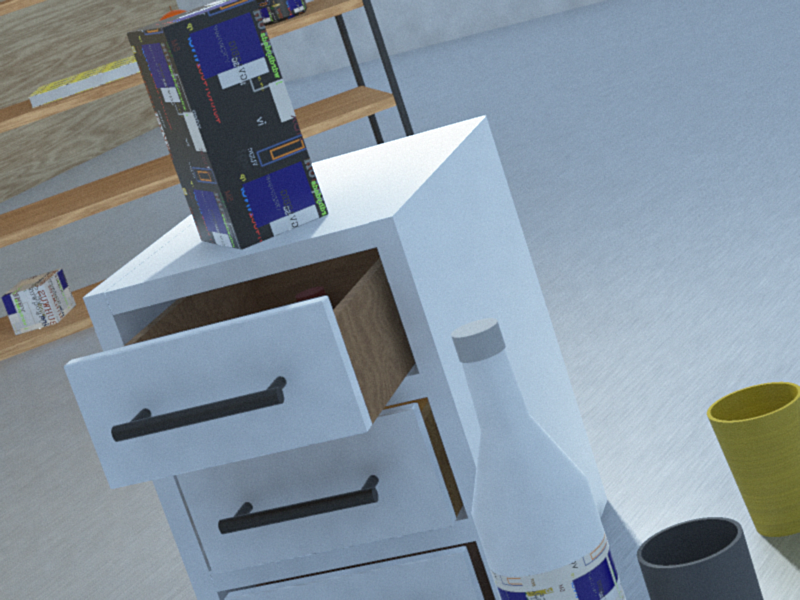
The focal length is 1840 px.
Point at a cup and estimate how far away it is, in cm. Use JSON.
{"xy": [763, 452], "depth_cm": 139.9}
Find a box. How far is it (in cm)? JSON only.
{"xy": [228, 123], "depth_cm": 129.5}
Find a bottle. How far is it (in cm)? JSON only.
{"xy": [529, 489], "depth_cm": 111.8}
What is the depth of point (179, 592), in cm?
173.4
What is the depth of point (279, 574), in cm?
136.0
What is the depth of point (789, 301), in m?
1.985
